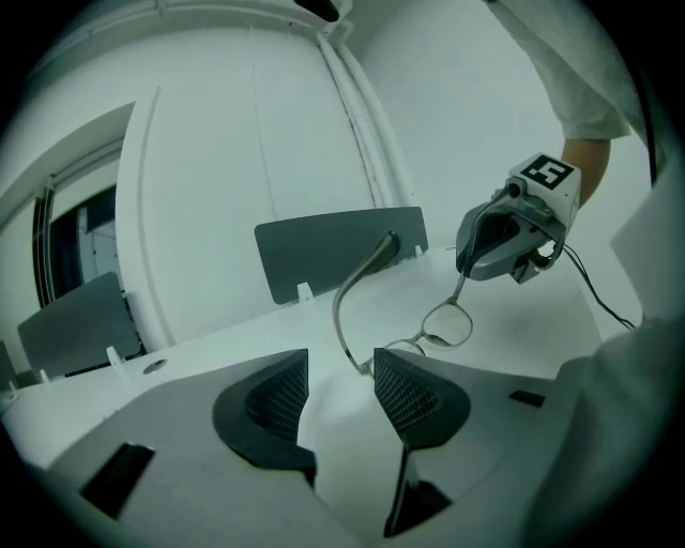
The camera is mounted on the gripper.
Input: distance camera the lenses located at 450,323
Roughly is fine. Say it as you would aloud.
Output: two hundred eight millimetres
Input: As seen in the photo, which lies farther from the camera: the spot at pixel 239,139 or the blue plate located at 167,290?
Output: not found
